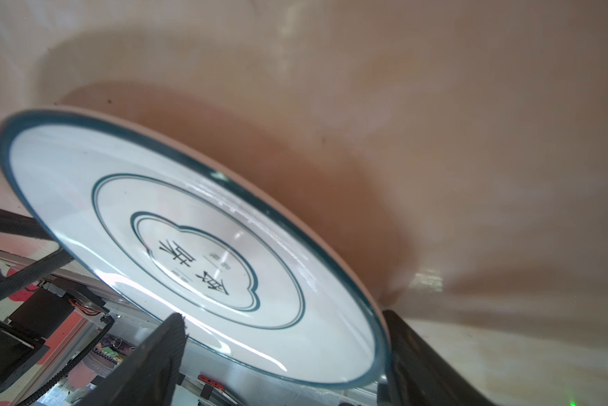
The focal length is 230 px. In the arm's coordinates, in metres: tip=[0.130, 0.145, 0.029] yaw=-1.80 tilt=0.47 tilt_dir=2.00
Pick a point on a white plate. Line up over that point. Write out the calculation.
White plate: at (176, 232)
Going straight down, the gripper lands at: (282, 310)
Error right in the picture ≈ -0.046 m
Error up in the picture ≈ 0.026 m
Picture right, in the arm's axes = (cos(yaw), sin(yaw)) = (cos(-1.80), sin(-1.80)) = (-0.227, -0.974)
Picture up, in the arm's axes = (-sin(yaw), cos(yaw)) = (0.974, -0.227)
Move = error right × picture right + error up × picture up = -0.046 × (-0.227, -0.974) + 0.026 × (0.974, -0.227) = (0.036, 0.039) m
Goal = tip + move = (0.130, 0.145) + (0.036, 0.039) = (0.166, 0.184) m
Length of the move = √(0.036² + 0.039²) = 0.053 m
Lined up to begin with (within 0.02 m)? 0.053 ≥ 0.02, so no
